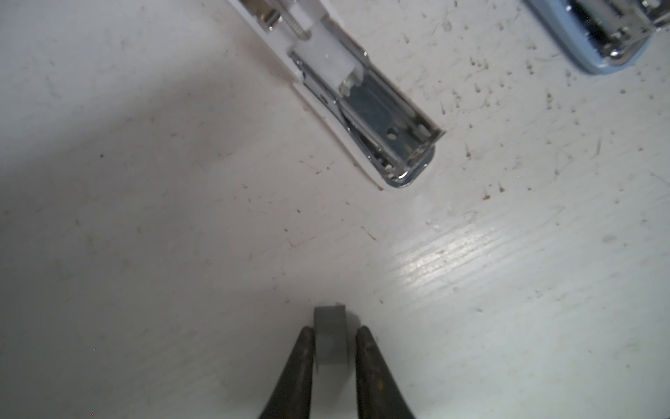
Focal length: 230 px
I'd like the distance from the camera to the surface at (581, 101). 9.2 cm.
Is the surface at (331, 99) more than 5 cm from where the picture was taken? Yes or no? Yes.
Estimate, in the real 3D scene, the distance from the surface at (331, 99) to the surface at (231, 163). 4.6 cm.
